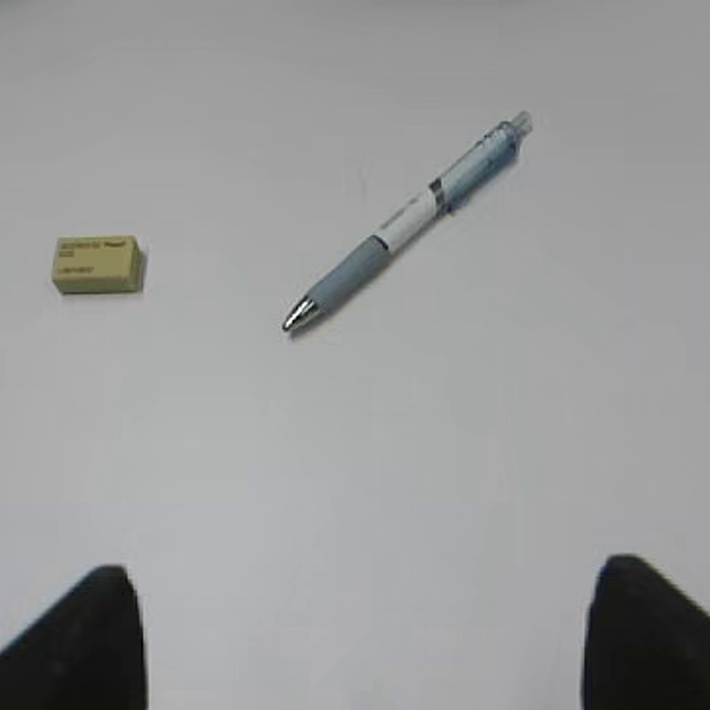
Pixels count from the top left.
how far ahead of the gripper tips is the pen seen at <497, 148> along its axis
The pen seen at <497, 148>: 31.7 centimeters.
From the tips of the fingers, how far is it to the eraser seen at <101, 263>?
approx 30.1 centimeters
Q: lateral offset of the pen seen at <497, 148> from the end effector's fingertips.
Something like 6.0 centimeters to the right.
